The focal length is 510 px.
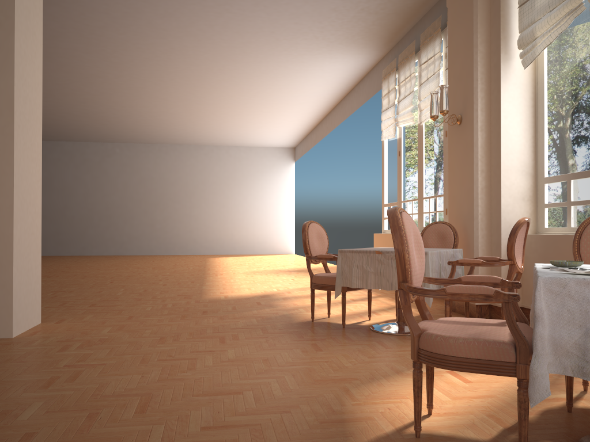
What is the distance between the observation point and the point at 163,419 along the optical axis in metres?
2.22

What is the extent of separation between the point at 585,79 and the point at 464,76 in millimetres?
1172

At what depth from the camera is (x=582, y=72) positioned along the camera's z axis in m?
4.15

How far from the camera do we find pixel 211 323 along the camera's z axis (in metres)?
4.60

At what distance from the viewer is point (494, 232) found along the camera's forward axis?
478cm

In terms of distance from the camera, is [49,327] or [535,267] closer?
[535,267]

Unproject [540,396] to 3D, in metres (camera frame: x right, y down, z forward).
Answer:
(0.76, 0.53, 1.59)

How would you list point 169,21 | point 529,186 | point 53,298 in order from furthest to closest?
point 169,21 > point 53,298 > point 529,186

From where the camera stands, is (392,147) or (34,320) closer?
(34,320)

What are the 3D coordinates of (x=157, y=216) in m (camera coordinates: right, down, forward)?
(-4.93, -0.38, 18.34)

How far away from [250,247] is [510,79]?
48.5 feet

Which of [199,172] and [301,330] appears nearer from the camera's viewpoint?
[301,330]

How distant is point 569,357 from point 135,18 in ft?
25.1

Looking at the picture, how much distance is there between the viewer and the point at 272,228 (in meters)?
19.0

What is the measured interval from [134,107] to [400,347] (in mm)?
11305

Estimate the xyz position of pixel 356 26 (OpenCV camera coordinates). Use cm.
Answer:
(95, -310, 789)

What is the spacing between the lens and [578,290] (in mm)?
1573

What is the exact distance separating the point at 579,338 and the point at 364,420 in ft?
3.27

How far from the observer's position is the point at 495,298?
182cm

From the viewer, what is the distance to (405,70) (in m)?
7.85

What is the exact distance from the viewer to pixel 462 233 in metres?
5.08

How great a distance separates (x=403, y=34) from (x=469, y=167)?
413cm

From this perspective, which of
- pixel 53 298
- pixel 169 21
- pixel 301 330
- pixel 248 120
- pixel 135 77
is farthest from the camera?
pixel 248 120
